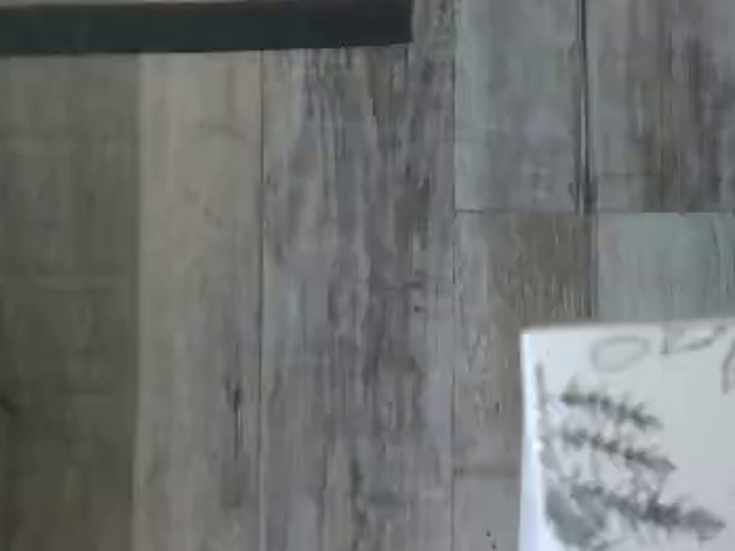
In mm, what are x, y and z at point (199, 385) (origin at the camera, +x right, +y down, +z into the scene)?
(-62, 41, 479)

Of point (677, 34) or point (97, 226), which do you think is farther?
point (97, 226)

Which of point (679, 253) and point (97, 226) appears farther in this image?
point (97, 226)

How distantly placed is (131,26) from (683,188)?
0.213 meters

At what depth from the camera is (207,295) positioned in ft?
1.574

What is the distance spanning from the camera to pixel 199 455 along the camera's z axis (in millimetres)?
478

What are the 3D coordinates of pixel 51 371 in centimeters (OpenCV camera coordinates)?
(-11.6, 3.6, 48.8)

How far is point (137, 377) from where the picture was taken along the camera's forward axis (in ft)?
1.584

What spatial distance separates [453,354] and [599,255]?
0.212ft

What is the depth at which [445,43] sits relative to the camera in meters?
0.468

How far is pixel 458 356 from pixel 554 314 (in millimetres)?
39

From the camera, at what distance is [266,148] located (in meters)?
0.478

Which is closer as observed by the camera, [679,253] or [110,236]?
[679,253]

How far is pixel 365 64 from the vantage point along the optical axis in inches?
18.60

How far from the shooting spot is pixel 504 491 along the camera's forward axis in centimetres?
46.0

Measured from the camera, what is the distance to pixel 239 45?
481 mm

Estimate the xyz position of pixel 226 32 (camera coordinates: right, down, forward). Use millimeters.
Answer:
(-52, -90, 481)

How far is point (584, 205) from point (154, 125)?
0.162 m

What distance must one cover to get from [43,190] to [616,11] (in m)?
0.222

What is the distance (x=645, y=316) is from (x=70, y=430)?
21.7 centimetres

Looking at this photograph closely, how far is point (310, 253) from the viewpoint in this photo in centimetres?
47.4
